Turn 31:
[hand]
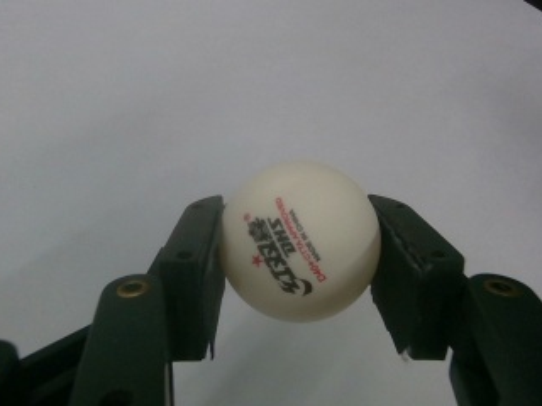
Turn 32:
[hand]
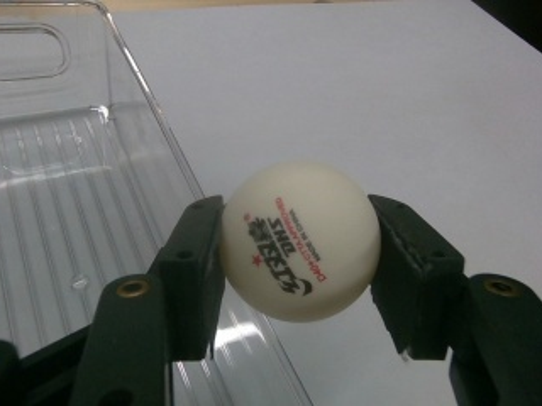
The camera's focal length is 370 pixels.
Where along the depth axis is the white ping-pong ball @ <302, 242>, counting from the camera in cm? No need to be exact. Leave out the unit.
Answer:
7
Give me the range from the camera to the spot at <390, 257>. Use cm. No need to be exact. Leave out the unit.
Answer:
7
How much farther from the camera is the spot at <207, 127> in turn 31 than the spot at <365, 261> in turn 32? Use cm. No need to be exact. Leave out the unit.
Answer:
14
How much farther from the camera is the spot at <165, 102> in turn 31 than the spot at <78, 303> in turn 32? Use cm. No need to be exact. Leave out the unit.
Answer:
4
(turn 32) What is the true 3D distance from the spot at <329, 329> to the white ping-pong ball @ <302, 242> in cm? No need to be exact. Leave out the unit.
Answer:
15
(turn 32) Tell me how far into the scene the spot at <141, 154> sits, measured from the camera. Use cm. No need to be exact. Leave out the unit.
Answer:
23
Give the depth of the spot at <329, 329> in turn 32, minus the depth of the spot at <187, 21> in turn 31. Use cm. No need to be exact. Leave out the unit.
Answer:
-6
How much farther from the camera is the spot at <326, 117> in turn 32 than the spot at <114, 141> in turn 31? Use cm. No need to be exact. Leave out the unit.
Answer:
11
